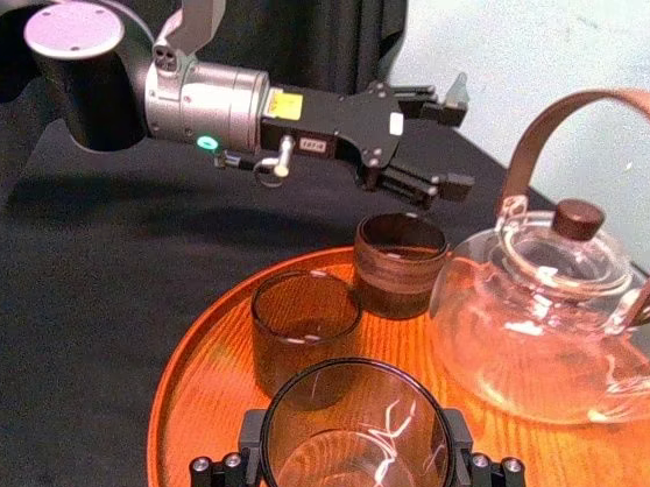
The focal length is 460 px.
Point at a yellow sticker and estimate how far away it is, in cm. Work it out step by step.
Pixel: (284, 105)
Edges: (268, 102), (300, 108)
Apparent size = sqrt((300 - 268)^2 + (108 - 102)^2) = 33 px
True size ≈ 2.2 cm
Depth = focal length * true size / apparent size = 460 * 2.2 / 33 = 30.7 cm
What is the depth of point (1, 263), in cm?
38.0
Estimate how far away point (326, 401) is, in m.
0.200
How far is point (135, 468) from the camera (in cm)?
24.6
